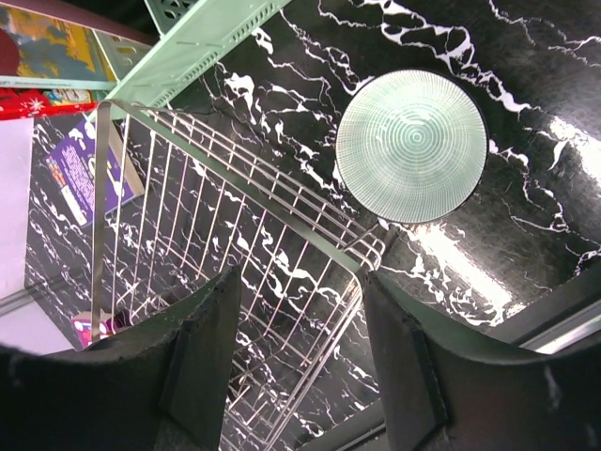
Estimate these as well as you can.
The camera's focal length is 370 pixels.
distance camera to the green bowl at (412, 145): 27 centimetres
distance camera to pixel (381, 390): 12 centimetres
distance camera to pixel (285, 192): 41 centimetres
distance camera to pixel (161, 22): 31 centimetres
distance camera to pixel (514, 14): 25 centimetres
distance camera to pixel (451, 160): 26 centimetres
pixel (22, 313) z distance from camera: 92 centimetres
